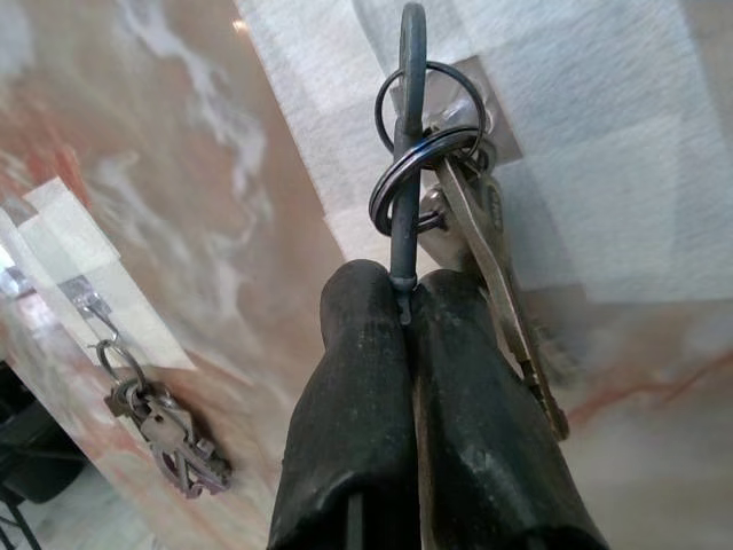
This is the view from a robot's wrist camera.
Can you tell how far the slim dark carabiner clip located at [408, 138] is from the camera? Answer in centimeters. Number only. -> 9.4
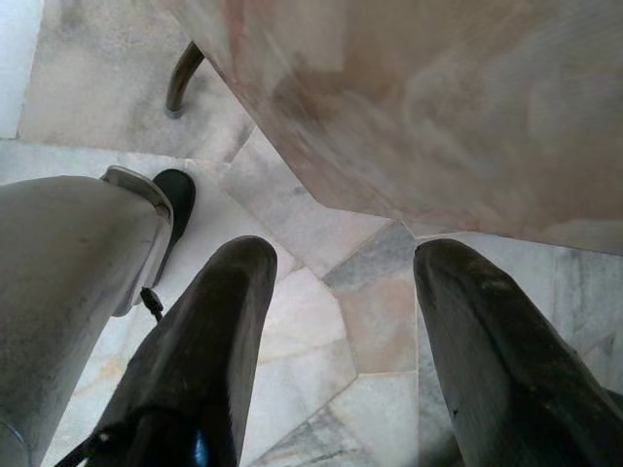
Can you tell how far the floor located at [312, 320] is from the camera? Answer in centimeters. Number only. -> 66.4
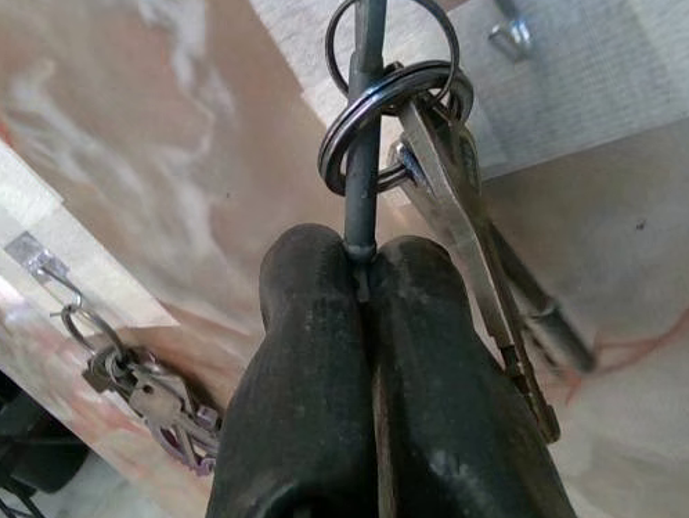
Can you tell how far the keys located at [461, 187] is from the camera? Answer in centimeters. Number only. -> 9.8
